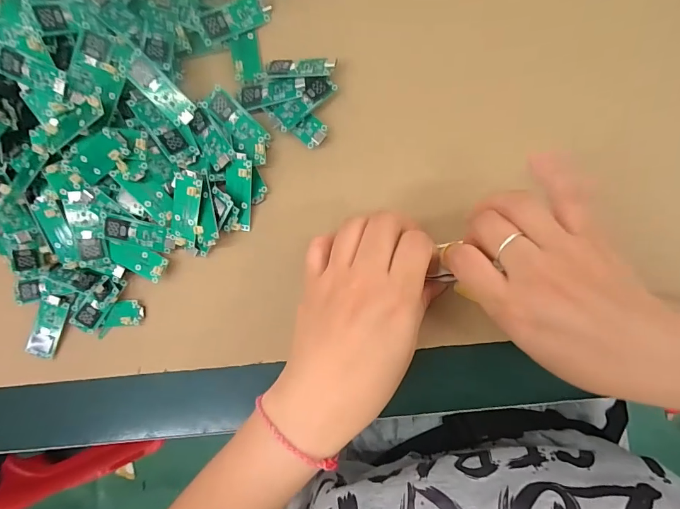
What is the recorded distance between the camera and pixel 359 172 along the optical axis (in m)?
0.27

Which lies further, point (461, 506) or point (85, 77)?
point (85, 77)

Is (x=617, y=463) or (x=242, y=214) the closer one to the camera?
(x=617, y=463)

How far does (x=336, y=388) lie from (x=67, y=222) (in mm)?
224

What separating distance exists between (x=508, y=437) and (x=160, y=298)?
0.29 meters

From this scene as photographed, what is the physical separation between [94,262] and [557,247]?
298 mm

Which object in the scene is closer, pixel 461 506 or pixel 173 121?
pixel 461 506

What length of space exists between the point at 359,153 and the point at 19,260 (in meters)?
0.26

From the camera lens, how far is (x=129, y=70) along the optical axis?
0.897 ft

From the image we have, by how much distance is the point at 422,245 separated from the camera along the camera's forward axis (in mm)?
210

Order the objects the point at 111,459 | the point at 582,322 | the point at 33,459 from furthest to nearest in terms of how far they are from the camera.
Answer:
1. the point at 111,459
2. the point at 33,459
3. the point at 582,322

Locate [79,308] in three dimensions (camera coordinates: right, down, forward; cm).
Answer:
(-19.0, 4.1, 29.9)

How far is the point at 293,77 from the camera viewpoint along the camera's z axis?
27.3 centimetres

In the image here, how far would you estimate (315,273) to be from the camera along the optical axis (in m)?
0.22

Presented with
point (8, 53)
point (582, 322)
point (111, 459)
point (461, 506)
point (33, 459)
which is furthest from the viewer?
point (111, 459)

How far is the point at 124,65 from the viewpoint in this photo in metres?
0.27

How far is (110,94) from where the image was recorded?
27.5 centimetres

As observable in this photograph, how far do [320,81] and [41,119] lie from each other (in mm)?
186

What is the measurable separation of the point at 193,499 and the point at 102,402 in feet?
0.78

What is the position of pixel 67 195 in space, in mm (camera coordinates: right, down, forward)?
(-185, -39, 284)

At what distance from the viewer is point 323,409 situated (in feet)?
0.63

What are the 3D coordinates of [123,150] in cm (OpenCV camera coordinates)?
(-13.9, -6.6, 26.9)

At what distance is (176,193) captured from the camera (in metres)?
0.27
